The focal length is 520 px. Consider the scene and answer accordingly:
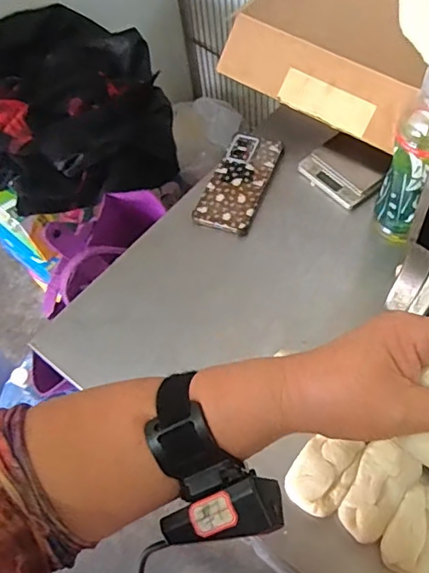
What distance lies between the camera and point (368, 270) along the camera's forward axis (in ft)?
2.149

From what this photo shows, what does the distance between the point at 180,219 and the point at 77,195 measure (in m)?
0.309

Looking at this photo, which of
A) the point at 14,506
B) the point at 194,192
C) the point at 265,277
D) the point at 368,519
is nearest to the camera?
the point at 14,506

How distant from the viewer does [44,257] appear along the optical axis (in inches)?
41.16

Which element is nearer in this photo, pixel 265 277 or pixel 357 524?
pixel 357 524

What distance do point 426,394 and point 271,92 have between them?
0.619 m

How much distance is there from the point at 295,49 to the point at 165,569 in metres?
1.161

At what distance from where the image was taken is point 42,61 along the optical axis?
3.145 feet

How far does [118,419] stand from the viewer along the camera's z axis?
0.296 m

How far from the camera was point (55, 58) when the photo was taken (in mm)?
964

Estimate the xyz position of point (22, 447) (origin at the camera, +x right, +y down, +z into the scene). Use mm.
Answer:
(-108, 92, 293)

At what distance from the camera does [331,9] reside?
81.1 cm

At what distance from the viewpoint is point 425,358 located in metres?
0.258

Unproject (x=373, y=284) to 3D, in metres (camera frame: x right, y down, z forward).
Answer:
(0.200, -0.001, 0.638)

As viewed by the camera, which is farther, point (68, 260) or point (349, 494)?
point (68, 260)

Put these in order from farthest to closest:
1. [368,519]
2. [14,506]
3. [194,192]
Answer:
[194,192] → [368,519] → [14,506]

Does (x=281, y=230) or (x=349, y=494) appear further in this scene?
(x=281, y=230)

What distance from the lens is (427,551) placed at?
1.436 ft

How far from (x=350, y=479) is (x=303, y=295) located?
0.244m

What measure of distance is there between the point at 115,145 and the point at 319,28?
374 millimetres

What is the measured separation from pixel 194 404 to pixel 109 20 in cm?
107.0

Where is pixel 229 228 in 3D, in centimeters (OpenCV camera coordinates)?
(2.2, -7.5, 70.3)

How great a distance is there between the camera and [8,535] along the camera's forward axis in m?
0.264
